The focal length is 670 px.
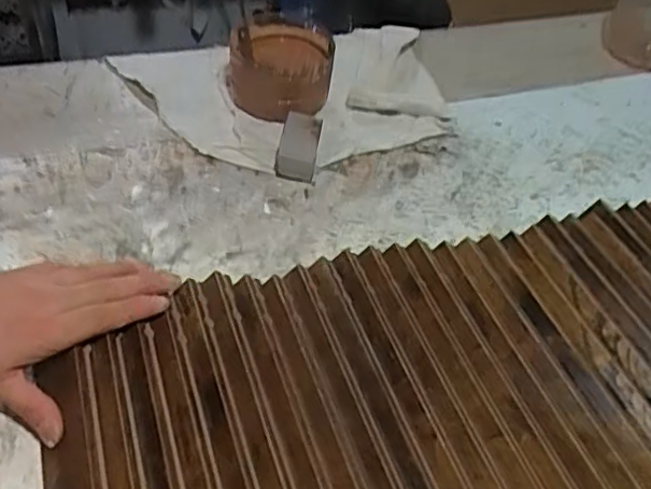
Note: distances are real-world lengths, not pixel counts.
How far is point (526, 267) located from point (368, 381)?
16.7 centimetres

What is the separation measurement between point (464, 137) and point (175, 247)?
32.3cm

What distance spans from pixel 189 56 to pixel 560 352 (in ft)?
1.782

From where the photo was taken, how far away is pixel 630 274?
1.710 feet

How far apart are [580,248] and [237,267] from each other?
0.273m

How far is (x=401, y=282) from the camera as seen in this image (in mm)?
498

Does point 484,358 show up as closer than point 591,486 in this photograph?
No

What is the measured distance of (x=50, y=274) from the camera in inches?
17.13

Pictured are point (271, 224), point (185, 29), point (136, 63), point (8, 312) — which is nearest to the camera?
point (8, 312)

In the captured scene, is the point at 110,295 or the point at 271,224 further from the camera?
the point at 271,224

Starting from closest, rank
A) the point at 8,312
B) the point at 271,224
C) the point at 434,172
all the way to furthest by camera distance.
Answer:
1. the point at 8,312
2. the point at 271,224
3. the point at 434,172

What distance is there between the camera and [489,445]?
0.413 m

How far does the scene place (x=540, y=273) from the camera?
516 millimetres

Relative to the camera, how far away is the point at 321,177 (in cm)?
62.6

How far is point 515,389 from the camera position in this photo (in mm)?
442

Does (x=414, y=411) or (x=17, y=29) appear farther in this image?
(x=17, y=29)

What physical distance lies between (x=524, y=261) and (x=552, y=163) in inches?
7.28

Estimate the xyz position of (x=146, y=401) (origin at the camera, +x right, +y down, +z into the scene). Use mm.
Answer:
(-108, 95, 398)

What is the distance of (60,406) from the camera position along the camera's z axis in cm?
39.7

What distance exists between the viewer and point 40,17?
150.3 cm

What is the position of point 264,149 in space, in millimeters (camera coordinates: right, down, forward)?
(-59, -92, 642)

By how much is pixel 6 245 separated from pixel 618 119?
0.622 m

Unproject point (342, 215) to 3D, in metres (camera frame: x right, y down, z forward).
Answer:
(0.015, -0.026, 0.599)
